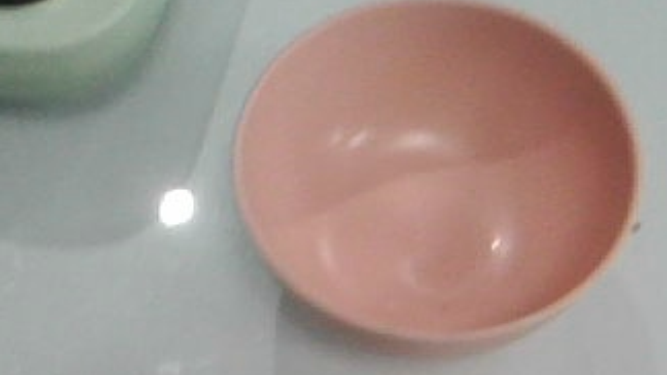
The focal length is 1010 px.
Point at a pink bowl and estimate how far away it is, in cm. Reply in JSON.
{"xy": [437, 151], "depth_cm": 37.6}
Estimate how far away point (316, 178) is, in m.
0.377
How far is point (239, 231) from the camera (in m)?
0.390
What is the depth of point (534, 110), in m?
0.365
